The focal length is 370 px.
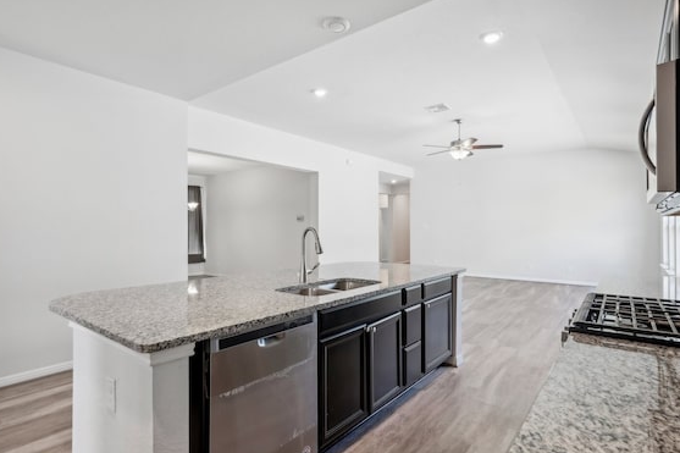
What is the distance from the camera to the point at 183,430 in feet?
4.40

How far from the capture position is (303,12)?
8.35 feet

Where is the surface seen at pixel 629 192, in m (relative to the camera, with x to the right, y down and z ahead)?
(5.69, -0.67, 7.15)

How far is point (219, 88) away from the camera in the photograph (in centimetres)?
403

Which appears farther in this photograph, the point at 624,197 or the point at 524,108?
the point at 624,197

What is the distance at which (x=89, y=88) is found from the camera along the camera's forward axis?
367 centimetres

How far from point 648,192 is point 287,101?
4052mm

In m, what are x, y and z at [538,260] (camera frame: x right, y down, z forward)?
(4.42, 0.77, 8.11)

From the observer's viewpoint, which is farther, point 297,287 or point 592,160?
point 592,160

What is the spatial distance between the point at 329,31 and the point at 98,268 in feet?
9.94

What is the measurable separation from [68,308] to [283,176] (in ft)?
20.7

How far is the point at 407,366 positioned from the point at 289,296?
3.75ft

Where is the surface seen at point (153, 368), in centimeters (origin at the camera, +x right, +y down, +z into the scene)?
(-63, 48, 127)

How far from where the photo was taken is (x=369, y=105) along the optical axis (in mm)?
4904

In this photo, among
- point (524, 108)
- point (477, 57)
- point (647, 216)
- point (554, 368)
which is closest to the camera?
point (554, 368)

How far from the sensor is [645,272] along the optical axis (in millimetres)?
6807

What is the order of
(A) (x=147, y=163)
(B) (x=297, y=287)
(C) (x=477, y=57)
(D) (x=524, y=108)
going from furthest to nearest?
(D) (x=524, y=108)
(A) (x=147, y=163)
(C) (x=477, y=57)
(B) (x=297, y=287)

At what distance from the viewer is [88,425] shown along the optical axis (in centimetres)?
159

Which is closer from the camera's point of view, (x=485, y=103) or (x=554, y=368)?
(x=554, y=368)

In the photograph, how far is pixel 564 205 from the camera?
7842 mm

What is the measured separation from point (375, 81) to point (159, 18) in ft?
7.06

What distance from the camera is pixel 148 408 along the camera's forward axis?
4.21 feet

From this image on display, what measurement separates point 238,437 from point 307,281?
46.4 inches
